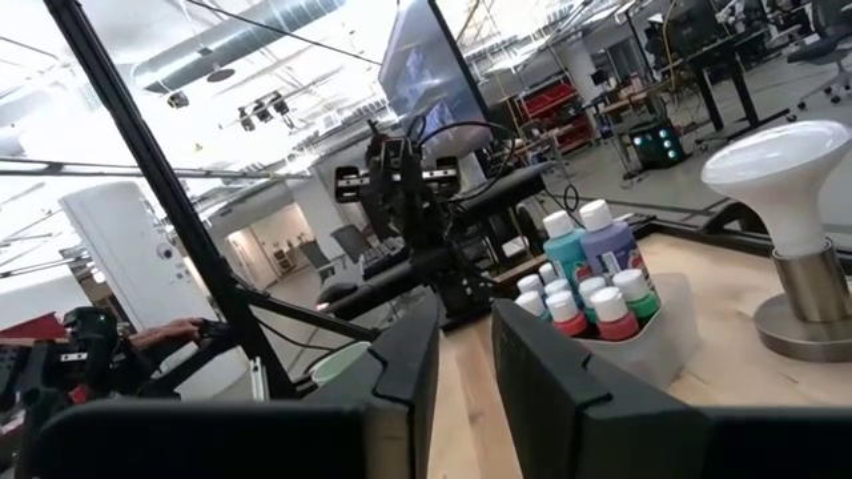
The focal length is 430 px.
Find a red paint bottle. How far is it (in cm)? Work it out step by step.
Position in the image: (617, 318)
Edges: (605, 287), (622, 339)
Span in the image = sqrt((622 - 605)^2 + (339 - 287)^2) = 55 px
Real span ≈ 4.8 cm
Distance from the camera = focal length * real span / span in the image = 430 * 4.8 / 55 = 37.5 cm
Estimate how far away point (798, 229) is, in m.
0.334
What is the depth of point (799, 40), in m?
4.208
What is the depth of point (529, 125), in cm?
485.4
